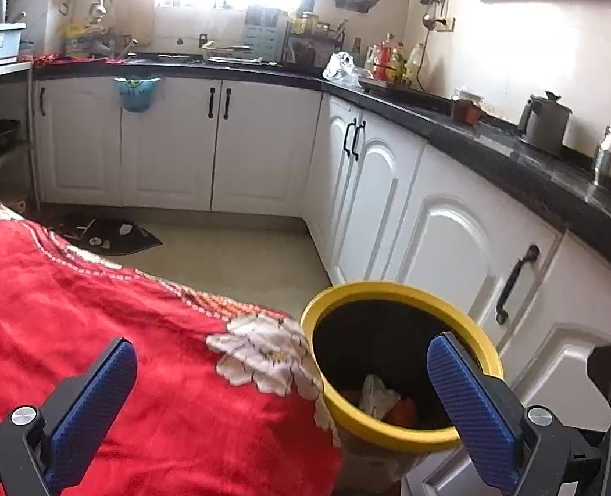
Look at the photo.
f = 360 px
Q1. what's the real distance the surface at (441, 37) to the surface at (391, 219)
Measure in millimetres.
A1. 1250 millimetres

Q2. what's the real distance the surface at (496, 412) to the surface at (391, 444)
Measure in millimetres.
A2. 274 millimetres

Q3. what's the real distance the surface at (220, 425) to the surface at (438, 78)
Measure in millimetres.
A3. 1761 millimetres

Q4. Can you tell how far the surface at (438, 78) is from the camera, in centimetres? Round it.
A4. 152 centimetres

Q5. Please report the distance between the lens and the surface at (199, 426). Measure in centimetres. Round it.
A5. 22 centimetres

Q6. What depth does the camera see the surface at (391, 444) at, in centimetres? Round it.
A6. 30 centimetres

